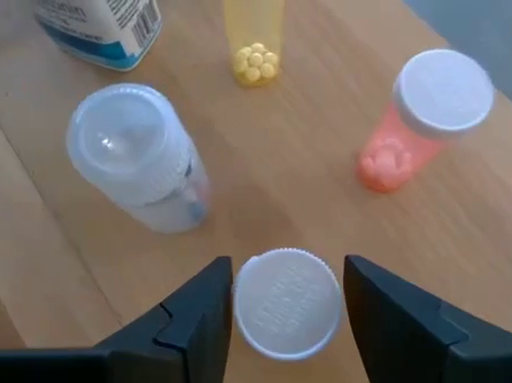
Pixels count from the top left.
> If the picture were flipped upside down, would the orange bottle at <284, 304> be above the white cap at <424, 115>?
yes
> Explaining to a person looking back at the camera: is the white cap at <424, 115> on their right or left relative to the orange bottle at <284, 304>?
left
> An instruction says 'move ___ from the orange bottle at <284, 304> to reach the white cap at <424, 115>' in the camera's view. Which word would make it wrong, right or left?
left
